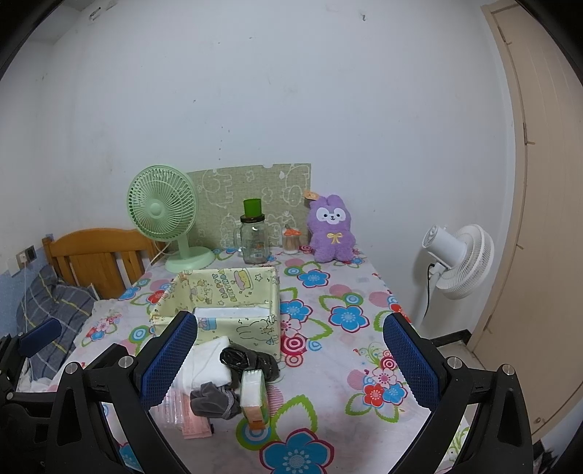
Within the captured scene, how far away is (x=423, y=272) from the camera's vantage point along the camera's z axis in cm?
85.6

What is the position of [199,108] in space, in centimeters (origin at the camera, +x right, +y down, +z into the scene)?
(-30.2, -47.7, 60.1)

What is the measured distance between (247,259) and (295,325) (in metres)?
0.30

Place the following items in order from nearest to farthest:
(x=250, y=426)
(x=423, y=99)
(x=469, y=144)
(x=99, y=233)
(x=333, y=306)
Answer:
(x=250, y=426) < (x=333, y=306) < (x=423, y=99) < (x=469, y=144) < (x=99, y=233)

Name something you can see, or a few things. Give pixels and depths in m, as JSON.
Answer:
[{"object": "purple plush rabbit", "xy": [332, 230], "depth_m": 0.646}, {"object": "pale yellow fabric box", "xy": [226, 292], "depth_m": 0.431}, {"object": "green desk fan", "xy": [164, 215], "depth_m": 0.512}, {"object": "black crumpled bag", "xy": [248, 359], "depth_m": 0.237}, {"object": "green lid", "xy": [253, 208], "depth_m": 0.613}, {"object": "folded white cloth", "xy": [206, 359], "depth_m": 0.261}]

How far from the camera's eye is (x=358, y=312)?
43.2 cm

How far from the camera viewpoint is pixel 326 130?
0.65 meters

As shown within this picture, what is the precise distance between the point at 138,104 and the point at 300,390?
38.87 inches

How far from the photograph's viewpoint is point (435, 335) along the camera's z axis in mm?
1026

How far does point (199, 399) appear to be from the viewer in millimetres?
211

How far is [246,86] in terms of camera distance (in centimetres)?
58.4

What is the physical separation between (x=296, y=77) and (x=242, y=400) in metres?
0.82

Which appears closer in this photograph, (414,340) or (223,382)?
(414,340)

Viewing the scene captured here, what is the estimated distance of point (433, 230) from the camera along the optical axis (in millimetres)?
662

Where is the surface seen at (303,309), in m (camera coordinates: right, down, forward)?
(0.028, 0.122, 0.454)

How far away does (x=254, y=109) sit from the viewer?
2.029ft

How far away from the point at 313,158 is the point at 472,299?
1.16 m

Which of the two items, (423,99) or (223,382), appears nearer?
(223,382)
